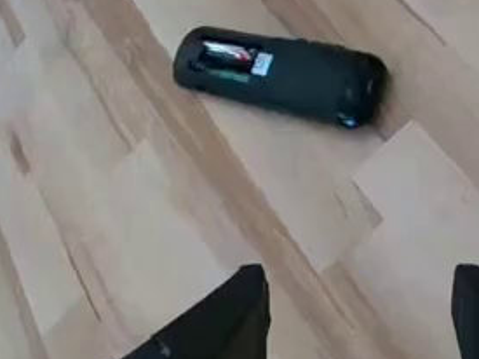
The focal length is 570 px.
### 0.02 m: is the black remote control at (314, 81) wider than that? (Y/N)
Y

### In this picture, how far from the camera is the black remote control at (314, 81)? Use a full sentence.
Relative to the camera, the black remote control at (314, 81) sits at a depth of 0.294 m.

